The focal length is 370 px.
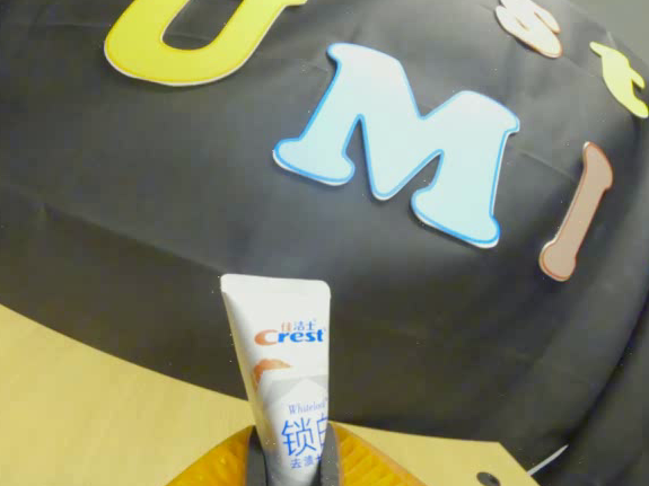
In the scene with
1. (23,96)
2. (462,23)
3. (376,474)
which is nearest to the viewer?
(376,474)

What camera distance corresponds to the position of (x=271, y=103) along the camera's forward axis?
1.862ft

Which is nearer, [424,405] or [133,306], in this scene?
[133,306]

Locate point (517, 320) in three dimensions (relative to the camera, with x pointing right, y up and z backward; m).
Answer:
(0.404, -0.171, -0.658)

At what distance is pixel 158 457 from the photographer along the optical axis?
0.328m

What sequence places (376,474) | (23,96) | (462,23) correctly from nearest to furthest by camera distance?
(376,474) → (23,96) → (462,23)

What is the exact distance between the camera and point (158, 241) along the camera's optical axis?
527 mm

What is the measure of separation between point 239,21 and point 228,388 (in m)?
0.769

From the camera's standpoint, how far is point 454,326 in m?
0.625

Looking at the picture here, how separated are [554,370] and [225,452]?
0.877 metres

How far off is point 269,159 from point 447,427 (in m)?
0.692

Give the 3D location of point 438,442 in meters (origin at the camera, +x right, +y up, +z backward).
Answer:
(0.240, -0.438, -0.590)

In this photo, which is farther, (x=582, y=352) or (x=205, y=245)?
(x=582, y=352)

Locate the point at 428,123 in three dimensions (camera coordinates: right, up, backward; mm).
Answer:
(193, 250, -614)

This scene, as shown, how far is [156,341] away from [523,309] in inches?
27.74

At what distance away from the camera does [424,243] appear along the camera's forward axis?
24.03 inches

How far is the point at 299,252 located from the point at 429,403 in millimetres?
422

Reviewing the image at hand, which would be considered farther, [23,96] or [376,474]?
[23,96]

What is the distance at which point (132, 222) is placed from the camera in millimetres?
518

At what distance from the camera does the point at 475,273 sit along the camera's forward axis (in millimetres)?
630

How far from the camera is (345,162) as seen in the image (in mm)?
588

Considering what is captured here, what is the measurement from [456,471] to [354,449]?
575mm

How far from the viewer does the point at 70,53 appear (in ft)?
1.597
